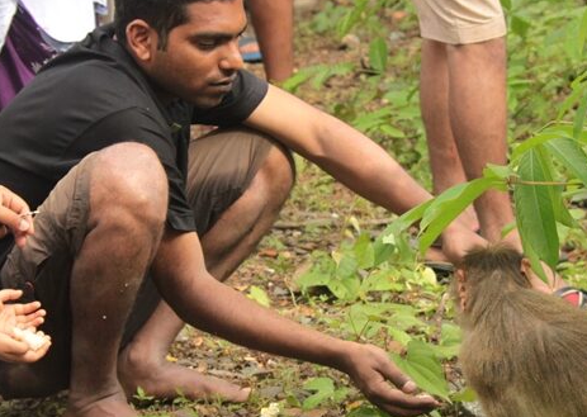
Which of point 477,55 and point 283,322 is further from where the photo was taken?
point 477,55

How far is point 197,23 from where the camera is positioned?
473 cm

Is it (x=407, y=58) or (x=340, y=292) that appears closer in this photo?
(x=340, y=292)

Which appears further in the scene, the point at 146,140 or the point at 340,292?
the point at 340,292

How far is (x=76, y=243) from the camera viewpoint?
4.59m

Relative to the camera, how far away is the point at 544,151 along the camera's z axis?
391 cm

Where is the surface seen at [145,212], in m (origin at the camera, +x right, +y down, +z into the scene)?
(-0.43, 0.01, 4.48)

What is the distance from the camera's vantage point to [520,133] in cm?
748

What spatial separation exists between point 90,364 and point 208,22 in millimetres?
1119

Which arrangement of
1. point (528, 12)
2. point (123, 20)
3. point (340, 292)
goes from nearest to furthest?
point (123, 20) → point (340, 292) → point (528, 12)

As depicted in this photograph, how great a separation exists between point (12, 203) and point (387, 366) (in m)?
1.22

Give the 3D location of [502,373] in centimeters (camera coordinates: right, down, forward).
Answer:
(57, 45, 414)

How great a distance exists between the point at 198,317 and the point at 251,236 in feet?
2.34

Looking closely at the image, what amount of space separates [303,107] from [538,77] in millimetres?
2886

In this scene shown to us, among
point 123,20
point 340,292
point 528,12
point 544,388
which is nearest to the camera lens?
point 544,388

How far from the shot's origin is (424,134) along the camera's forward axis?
295 inches

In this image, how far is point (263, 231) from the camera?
5.39 m

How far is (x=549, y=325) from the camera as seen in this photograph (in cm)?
410

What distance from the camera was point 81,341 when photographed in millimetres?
4718

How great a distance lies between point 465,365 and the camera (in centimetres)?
424

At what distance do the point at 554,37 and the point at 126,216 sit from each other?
3618 millimetres

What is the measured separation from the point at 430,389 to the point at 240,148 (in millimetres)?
1187

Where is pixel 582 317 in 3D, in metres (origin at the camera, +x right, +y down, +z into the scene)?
(0.79, 0.30, 4.14)
